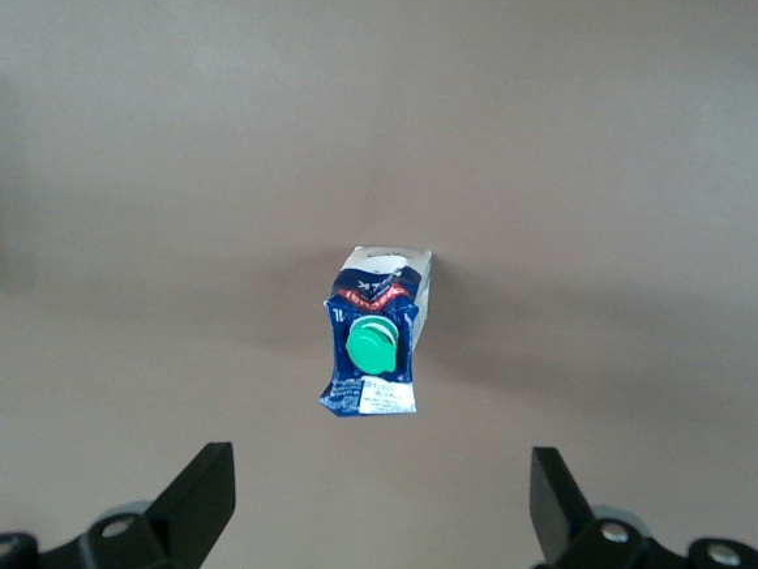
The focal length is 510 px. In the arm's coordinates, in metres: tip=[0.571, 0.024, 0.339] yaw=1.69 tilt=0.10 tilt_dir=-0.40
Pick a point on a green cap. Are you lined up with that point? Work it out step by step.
Green cap: pixel (372, 338)
Spot straight below the gripper: (413, 319)
Offset right in the image: about -0.023 m
Offset up in the image: about -0.006 m
Image right, in the arm's axes = (cos(yaw), sin(yaw)) = (cos(1.69), sin(1.69)) = (-0.119, 0.993)
Image up, in the arm's axes = (-sin(yaw), cos(yaw)) = (-0.993, -0.119)
Move = offset right * image right + offset up * image up = -0.023 * (-0.119, 0.993) + (-0.006) * (-0.993, -0.119) = (0.009, -0.022) m
Target = tip + move = (0.571, 0.024) + (0.009, -0.022) = (0.580, 0.002) m
Length of the move = sqrt(0.009^2 + (-0.022)^2) = 0.024 m
Lined up (within 0.02 m)? 0.024 >= 0.02, so no
